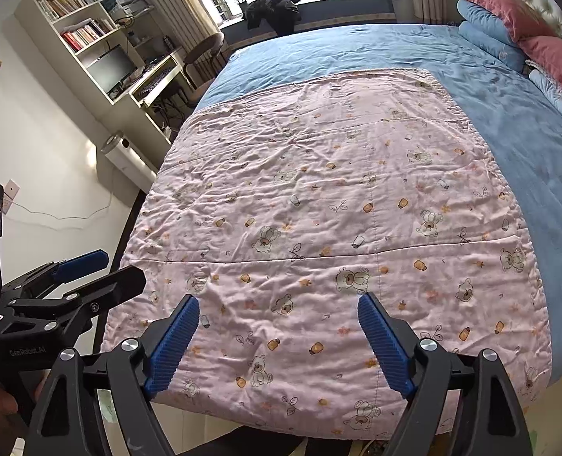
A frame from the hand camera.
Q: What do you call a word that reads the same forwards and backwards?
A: A word that reads the same in both directions is called a palindrome.
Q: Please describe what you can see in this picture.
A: A pink quilt with a cartoon print lies spread over a bed with blue bedding, with a desk and bookshelves at the upper left and black gripper arms with blue pads in the foreground.
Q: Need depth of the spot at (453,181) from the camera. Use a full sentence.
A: Along the camera's viewing axis, the spot at (453,181) is 396 millimeters out.
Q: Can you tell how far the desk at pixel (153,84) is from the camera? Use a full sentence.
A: The camera is separated from the desk at pixel (153,84) by 1318 millimeters.
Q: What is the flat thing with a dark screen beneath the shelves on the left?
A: A computer monitor
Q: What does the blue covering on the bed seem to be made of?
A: Woven fabric, perhaps cotton
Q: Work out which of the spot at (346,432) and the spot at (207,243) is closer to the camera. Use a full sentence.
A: In the depth comparison of the spot at (346,432) and the spot at (207,243), the closer one is the spot at (346,432).
